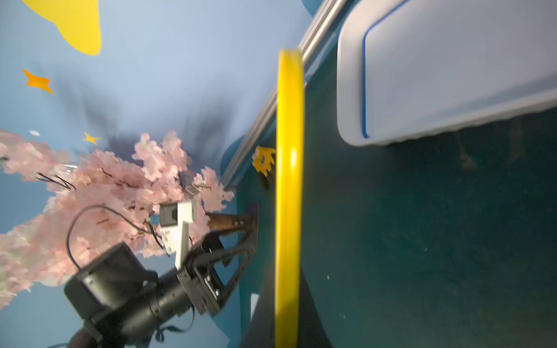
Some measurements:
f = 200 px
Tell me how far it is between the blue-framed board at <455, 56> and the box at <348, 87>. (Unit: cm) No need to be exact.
Approximately 15 centimeters.
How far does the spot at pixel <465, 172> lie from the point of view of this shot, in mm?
The camera is 243 millimeters from the spot at pixel <465, 172>.
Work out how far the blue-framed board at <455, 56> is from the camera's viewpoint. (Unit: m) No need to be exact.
0.25 meters from the camera.
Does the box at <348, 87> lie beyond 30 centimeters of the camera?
yes
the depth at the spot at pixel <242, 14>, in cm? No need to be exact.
It's 42 centimeters away.
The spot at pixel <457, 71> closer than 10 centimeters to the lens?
no
